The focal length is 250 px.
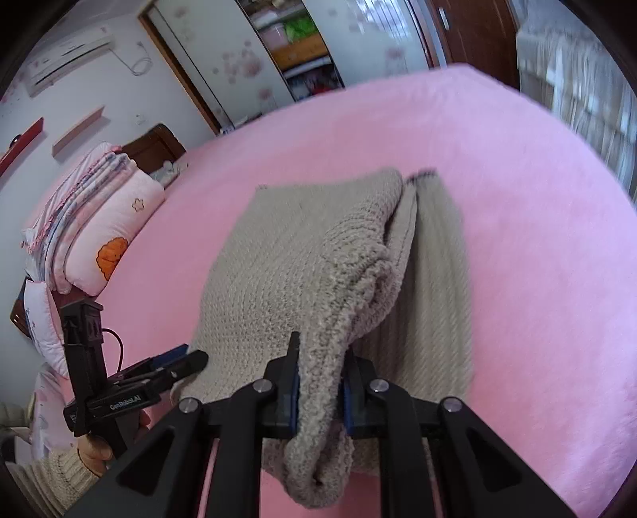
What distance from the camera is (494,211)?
0.220 metres

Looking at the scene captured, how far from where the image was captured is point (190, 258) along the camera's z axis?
1.467 feet

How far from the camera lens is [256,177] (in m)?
0.555

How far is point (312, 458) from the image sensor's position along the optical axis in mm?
68

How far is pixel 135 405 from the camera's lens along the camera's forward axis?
13.6 cm

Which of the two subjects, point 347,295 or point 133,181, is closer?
point 347,295

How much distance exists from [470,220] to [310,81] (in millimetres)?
2220

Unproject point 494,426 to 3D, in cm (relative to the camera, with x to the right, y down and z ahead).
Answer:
(12.7, 11.0, 11.7)

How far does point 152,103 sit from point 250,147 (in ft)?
5.052

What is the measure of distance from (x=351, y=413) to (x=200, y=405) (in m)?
0.050

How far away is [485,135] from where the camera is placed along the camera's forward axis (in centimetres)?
30.1

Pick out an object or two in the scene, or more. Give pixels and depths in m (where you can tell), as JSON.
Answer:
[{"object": "tan knitted sweater", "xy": [302, 254]}, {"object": "pink bed", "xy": [518, 199], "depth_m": 0.210}, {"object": "folded bedding", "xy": [91, 239]}]

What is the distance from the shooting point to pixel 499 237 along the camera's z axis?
0.202 m

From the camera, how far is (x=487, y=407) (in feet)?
0.422

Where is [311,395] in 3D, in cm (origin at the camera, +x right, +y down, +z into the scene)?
(-0.3, 4.3, 8.0)

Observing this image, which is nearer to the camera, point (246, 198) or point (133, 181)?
point (246, 198)

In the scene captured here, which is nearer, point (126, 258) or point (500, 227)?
point (500, 227)

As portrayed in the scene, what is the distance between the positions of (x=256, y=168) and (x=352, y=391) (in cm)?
64.5
